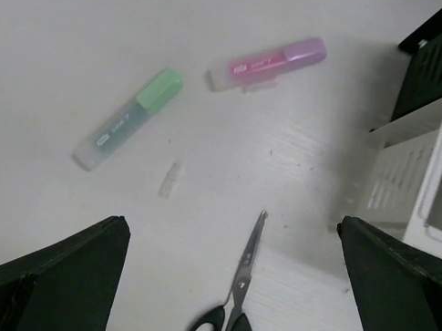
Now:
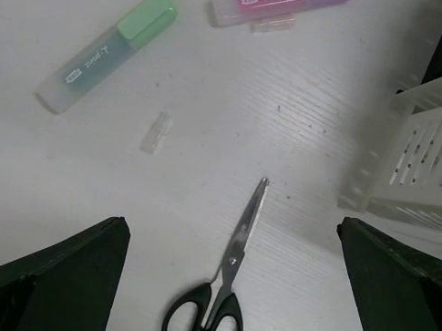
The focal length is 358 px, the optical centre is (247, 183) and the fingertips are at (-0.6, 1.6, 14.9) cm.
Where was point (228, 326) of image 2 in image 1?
out of view
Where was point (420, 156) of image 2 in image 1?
[393, 183]
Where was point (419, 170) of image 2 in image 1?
[390, 194]
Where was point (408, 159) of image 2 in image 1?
[381, 186]
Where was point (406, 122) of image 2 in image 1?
[379, 155]
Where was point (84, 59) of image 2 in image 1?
[110, 126]
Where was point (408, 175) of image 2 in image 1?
[381, 199]
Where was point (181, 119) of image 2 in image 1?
[191, 167]
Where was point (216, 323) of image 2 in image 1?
out of view
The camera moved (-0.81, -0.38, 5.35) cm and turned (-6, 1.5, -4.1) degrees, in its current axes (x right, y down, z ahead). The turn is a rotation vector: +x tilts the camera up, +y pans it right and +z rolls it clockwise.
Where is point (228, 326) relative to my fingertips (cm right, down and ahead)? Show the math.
Match in image 1: out of view, so can't triangulate
Depth by eye ≈ 29.0 cm
Right of the camera = (x - centre x) * depth / focal length = (228 - 247) * 29.0 / 358 = -1.5 cm
Down from the camera = (y - centre y) * depth / focal length = (326 - 183) * 29.0 / 358 = 11.6 cm
From the fingertips = (right, down, depth) - fingertips = (-1.5, 11.6, 29.0) - (-0.6, 1.6, 14.9) = (-0.9, 10.0, 14.1) cm
Between the fingers? no
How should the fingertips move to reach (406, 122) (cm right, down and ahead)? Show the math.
Match in image 1: (379, 155)
Lens distortion: small
With the camera's turn undone = (379, 155) rotated by (6, -1.5, 4.1) degrees = (373, 127)
Parallax in x = 373 - 406 = -33 px
Pixels from centre = 373 - 247 = 126 px
Depth = (focal length * move right - pixels from centre * move ahead) / parallax = (358 * (-0.81) - 126 * 5.35) / (-33) = (-289.98 - 674.1) / (-33) = -964.08 / (-33) = 29.2 cm
Right of the camera = (x - centre x) * depth / focal length = (406 - 247) * 29.2 / 358 = 13.0 cm
Down from the camera = (y - centre y) * depth / focal length = (122 - 183) * 29.2 / 358 = -5.0 cm
From the fingertips = (right, down, depth) - fingertips = (13.0, -5.0, 29.2) - (-0.6, 1.6, 14.9) = (13.6, -6.6, 14.3) cm
Between the fingers? no
